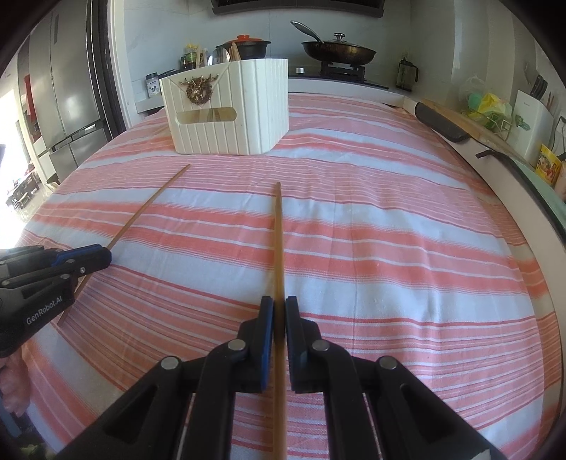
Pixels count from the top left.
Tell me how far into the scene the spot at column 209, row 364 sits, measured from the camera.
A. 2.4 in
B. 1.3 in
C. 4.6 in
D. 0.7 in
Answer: A. 2.4 in
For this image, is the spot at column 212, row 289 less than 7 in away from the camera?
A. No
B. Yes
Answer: B. Yes
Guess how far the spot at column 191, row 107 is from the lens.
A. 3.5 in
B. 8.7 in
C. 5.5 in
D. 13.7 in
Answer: B. 8.7 in
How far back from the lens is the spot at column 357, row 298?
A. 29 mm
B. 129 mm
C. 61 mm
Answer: B. 129 mm
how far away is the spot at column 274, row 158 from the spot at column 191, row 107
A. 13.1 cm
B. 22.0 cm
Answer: A. 13.1 cm
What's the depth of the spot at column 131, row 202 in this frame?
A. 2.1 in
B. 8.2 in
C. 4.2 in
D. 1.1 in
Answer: B. 8.2 in
